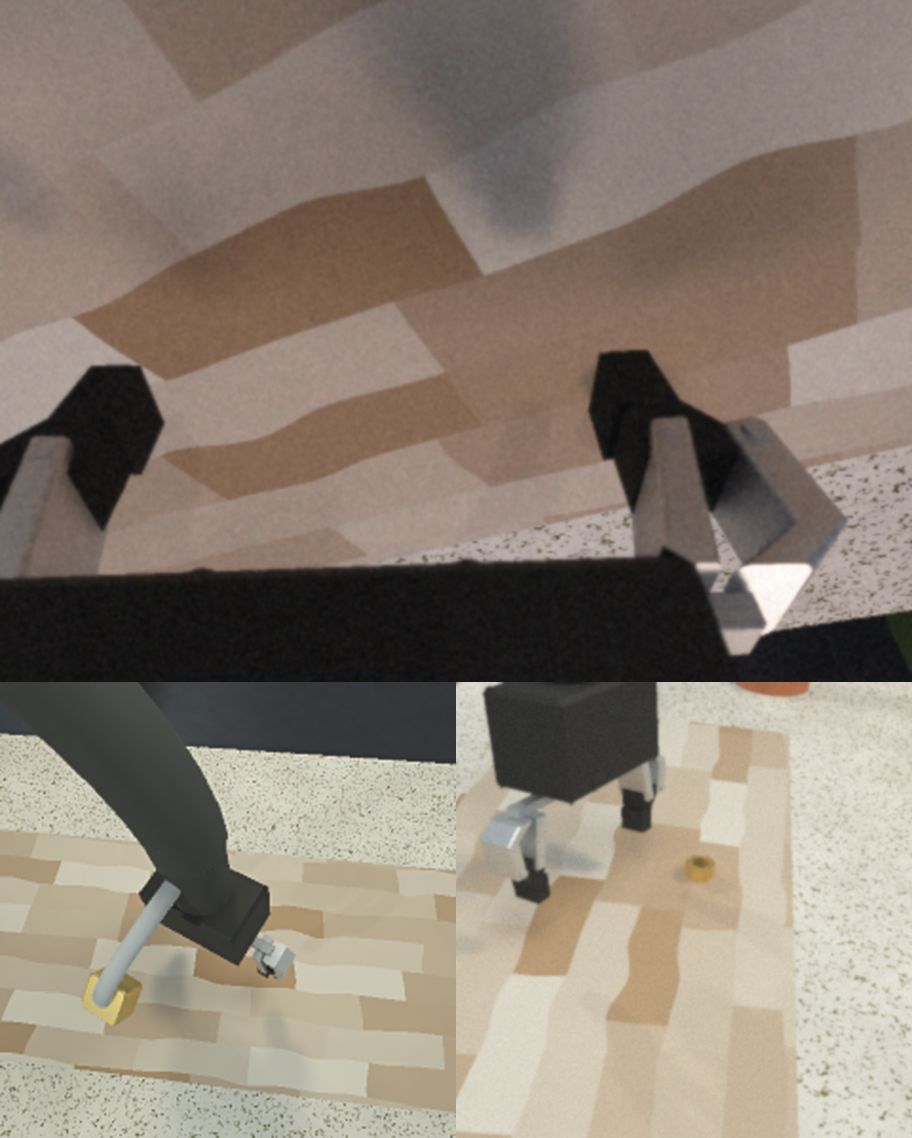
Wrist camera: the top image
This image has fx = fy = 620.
From where the camera stands, is the surface at 512,194 or the surface at 194,314 closer? Answer: The surface at 512,194
Does the surface at 783,347 or the surface at 464,102 sit farther from the camera? Answer: The surface at 783,347
What's the camera depth reading for the surface at 117,205? [cm] No need to be exact. Don't use digits. Answer: Fourteen centimetres
distance camera the surface at 772,190
[cm] No need to be exact. Don't use digits. Answer: Fourteen centimetres
